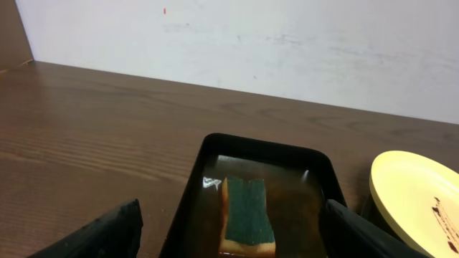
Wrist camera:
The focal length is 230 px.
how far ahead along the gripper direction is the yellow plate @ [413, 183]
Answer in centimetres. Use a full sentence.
The fingertips would come level with the yellow plate @ [413, 183] after a forward move of 20.0 centimetres.
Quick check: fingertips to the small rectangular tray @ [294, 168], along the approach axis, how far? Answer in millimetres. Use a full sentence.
Along where the gripper points, the separation between its tips and the small rectangular tray @ [294, 168] is 230 millimetres.
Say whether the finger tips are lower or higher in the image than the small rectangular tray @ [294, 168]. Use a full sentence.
In the image, the finger tips appear lower than the small rectangular tray @ [294, 168].
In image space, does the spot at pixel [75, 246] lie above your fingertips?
No.
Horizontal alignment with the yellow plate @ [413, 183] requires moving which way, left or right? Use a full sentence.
Relative to my fingers, the yellow plate @ [413, 183] is on my right.
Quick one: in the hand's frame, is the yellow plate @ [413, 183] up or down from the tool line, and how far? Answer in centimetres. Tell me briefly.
It's 14.8 centimetres down.
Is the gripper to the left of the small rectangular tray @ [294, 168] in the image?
Yes
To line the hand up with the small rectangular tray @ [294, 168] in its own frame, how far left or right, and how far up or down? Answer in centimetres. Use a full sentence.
Move the gripper 9.9 centimetres to the right and 14.3 centimetres down.
